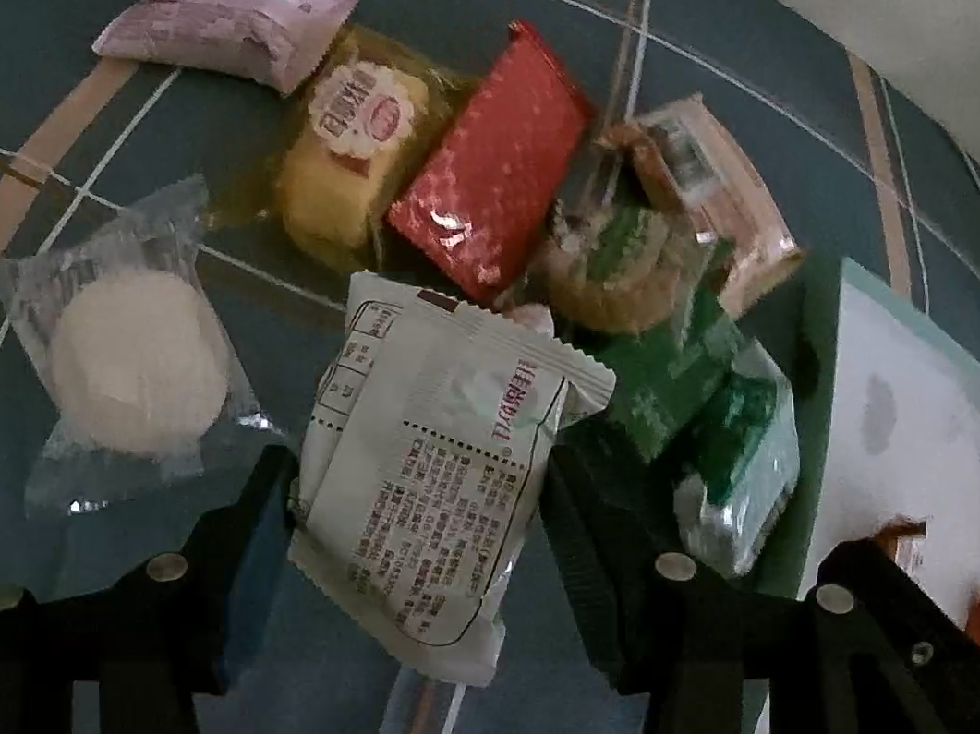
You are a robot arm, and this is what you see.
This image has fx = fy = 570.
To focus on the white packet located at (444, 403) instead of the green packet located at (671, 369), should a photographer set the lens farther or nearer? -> nearer
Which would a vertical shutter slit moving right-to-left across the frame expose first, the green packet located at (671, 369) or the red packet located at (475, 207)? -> the green packet
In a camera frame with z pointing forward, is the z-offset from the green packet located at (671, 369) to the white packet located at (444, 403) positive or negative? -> negative
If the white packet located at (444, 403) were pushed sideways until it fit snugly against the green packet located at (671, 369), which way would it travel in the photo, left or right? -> right
